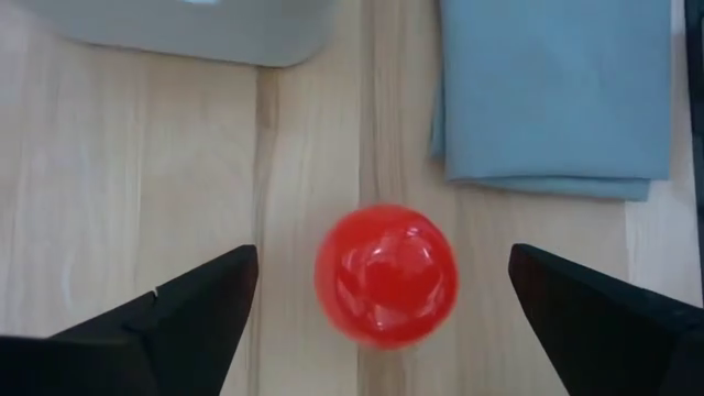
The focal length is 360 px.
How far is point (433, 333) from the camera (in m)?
0.162
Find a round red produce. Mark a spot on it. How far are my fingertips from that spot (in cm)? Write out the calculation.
Where the fingertips would meet: at (387, 263), depth ≈ 11.0 cm
Round red produce: at (384, 273), depth ≈ 12.6 cm
Ahead = object depth - fingertip depth = 12.6 - 11.0 = 1.6 cm
Right of the fingertips ≈ 0.0 cm
Down from the fingertips ≈ 0.6 cm
Distance = √(ahead² + right² + down²) = √(1.6² + 0.0² + 0.6²) = 1.7 cm
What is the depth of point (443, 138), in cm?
16.8
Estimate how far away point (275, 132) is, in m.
0.161
